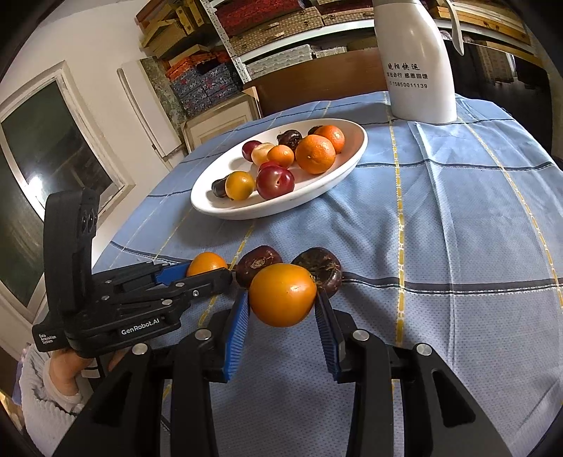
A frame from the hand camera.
1. If this photo were rotated 180 degrees, which side of the larger-looking orange fruit @ (282, 292) would the white jug be on: right or left?
left
2. A person stands opposite the camera, facing it. Is 'reach right from the larger-looking orange fruit @ (282, 292)' the right advice for getting the white jug?
no
3. If the items were numbered upward starting from the bottom of the picture, which of the larger-looking orange fruit @ (282, 292) or the white jug gets the smaller number?
the larger-looking orange fruit
